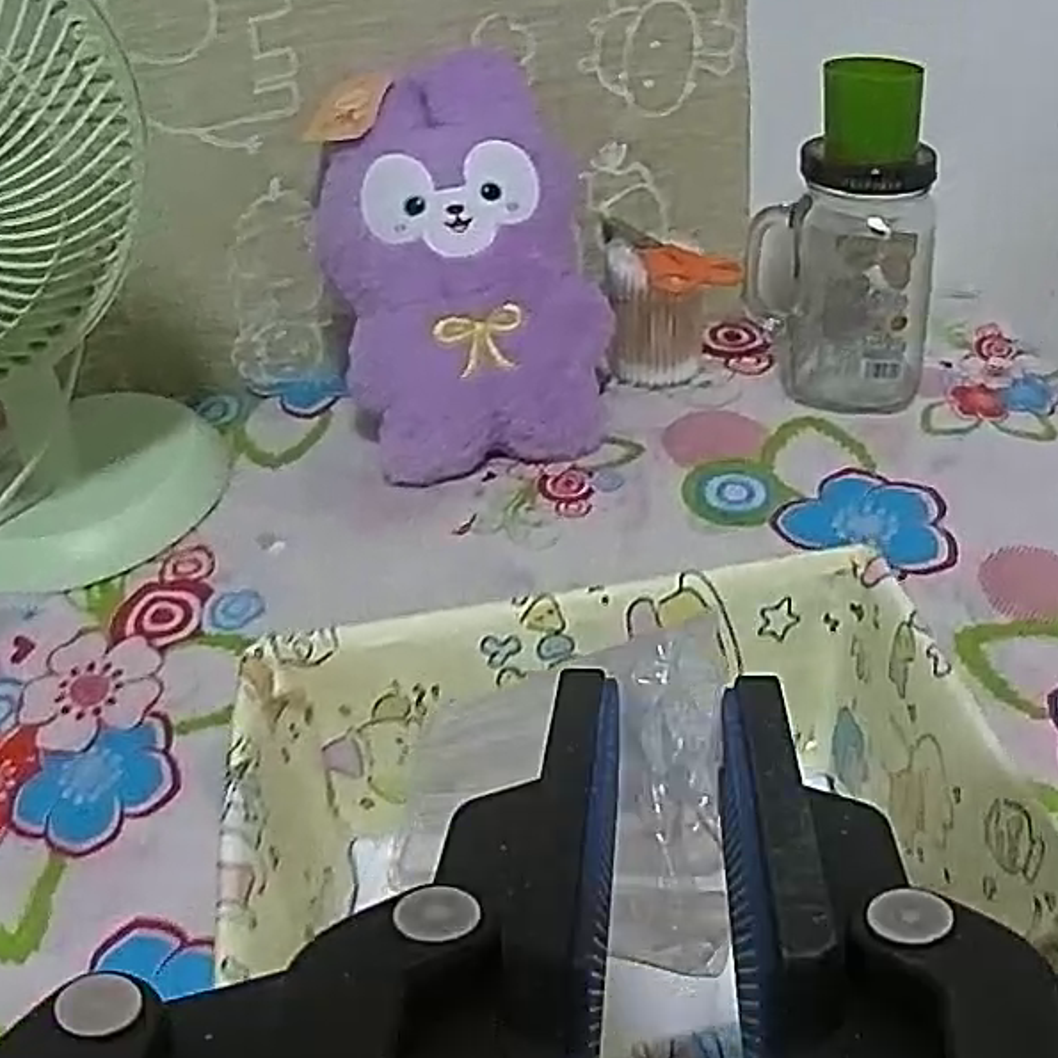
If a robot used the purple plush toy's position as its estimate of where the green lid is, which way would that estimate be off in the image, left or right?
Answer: left
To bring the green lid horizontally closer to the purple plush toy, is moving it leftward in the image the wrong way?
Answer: no
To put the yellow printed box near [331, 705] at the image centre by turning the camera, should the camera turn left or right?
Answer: left
